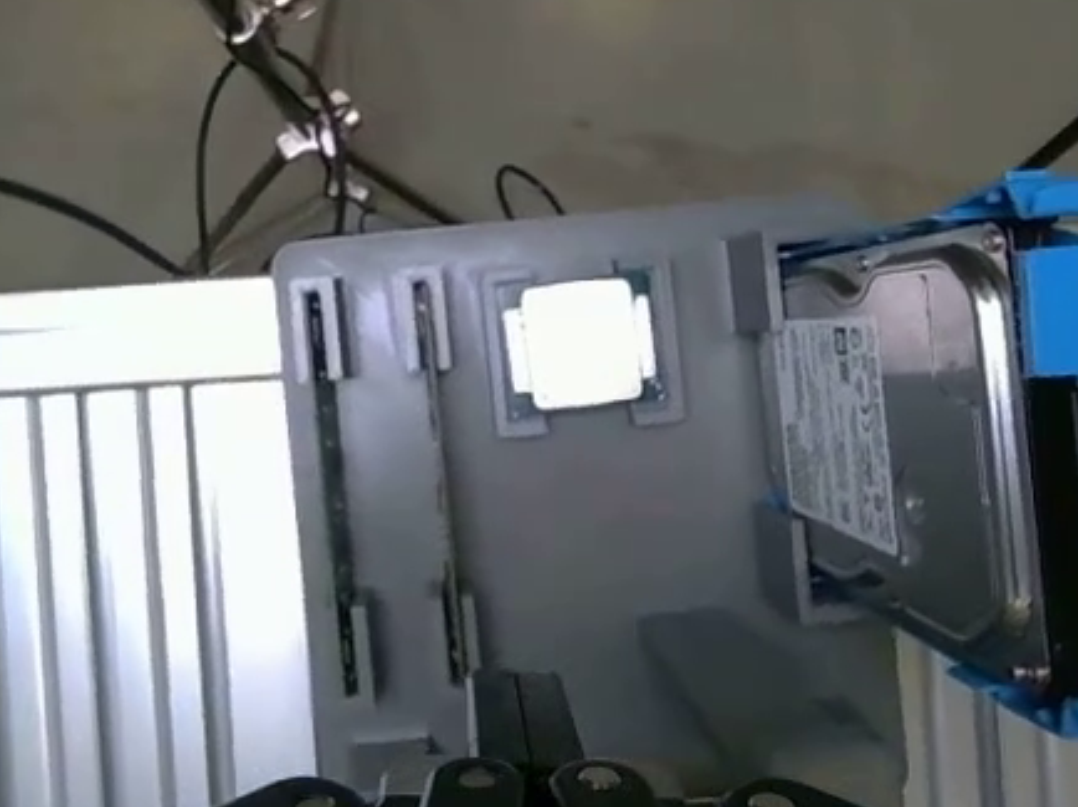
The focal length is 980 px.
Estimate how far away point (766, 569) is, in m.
0.34
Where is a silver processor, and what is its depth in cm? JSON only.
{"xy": [579, 346], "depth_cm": 33.2}
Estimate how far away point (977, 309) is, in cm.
20.3
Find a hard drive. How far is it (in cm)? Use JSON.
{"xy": [895, 470], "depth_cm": 24.4}
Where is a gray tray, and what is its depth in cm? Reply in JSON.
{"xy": [634, 545], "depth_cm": 34.5}
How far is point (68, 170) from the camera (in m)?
1.22
